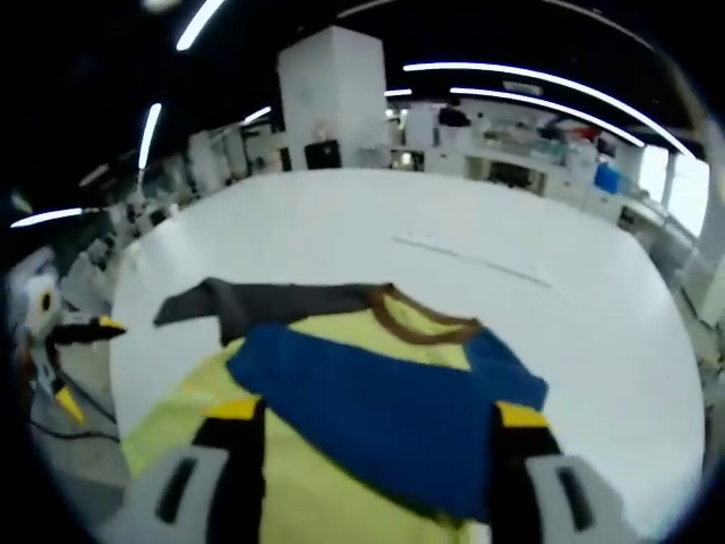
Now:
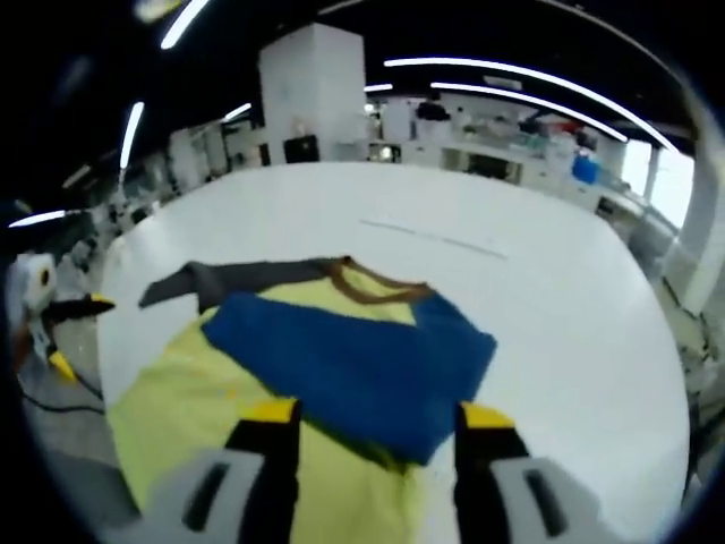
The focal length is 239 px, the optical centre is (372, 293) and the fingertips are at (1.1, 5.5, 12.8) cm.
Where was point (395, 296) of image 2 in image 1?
[446, 335]
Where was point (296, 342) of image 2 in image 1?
[339, 390]
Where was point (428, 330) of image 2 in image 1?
[482, 375]
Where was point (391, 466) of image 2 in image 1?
[445, 522]
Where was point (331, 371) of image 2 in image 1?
[380, 425]
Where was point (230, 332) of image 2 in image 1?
[259, 371]
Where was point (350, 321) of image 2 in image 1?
[399, 365]
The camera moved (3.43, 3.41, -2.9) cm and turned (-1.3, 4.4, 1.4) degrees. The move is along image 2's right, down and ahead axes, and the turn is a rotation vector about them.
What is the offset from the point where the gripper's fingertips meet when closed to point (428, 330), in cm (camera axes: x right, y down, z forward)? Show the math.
Match in image 1: (482, 375)
Lens distortion: too large to triangulate
Depth by eye ≈ 24.0 cm
Right of the camera ≈ 5.8 cm
Down from the camera ≈ 3.8 cm
From the fingertips = (right, down, depth) - fingertips = (5.8, 3.8, 24.0) - (1.1, 5.5, 12.8) = (4.7, -1.7, 11.2) cm
Between the fingers? no
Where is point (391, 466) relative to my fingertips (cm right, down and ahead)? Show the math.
Match in image 1: (445, 522)
Lens distortion: too large to triangulate
Depth by eye ≈ 14.4 cm
Right of the camera ≈ 1.4 cm
Down from the camera ≈ 12.9 cm
From the fingertips = (right, down, depth) - fingertips = (1.4, 12.9, 14.4) - (1.1, 5.5, 12.8) = (0.3, 7.4, 1.6) cm
Between the fingers? no
